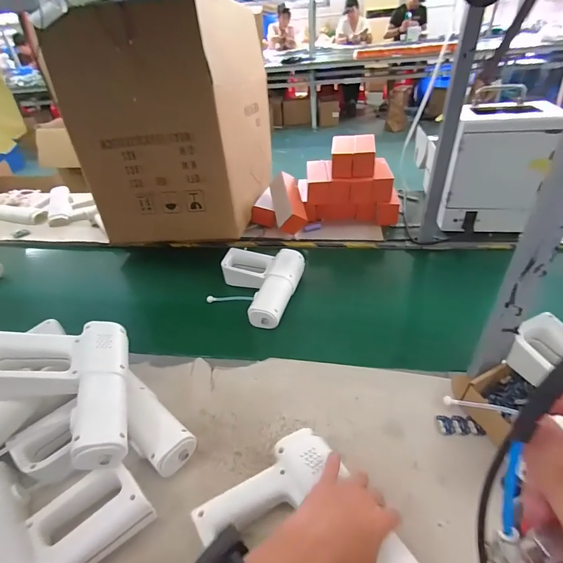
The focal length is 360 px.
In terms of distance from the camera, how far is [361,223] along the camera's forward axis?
40.12 inches

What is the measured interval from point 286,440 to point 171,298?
0.743 meters

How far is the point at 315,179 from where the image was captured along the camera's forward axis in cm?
99.6

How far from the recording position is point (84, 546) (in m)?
0.392

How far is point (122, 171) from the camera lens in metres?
0.849

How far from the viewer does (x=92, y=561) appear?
39.6 centimetres

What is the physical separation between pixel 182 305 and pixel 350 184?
2.024ft

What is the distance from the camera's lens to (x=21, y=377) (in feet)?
1.595

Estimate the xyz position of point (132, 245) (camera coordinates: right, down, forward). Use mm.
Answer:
(-415, -100, 983)

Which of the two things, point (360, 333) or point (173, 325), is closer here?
point (173, 325)

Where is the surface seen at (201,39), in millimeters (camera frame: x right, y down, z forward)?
(-159, -478, 710)

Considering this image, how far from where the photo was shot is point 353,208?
100.2 cm

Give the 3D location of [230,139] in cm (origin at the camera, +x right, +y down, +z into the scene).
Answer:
(-11.9, -33.0, 83.4)

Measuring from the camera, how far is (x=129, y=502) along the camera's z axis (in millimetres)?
412

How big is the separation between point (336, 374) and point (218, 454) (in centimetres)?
21.7

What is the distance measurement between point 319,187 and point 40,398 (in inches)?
30.92

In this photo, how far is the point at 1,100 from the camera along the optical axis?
413mm

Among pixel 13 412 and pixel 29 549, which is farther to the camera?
pixel 13 412

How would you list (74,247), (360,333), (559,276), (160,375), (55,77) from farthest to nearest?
(360,333) → (74,247) → (559,276) → (55,77) → (160,375)

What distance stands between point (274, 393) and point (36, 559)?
0.344 meters

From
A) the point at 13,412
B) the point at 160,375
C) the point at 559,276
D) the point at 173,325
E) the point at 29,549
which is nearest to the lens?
the point at 29,549

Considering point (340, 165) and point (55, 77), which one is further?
point (340, 165)
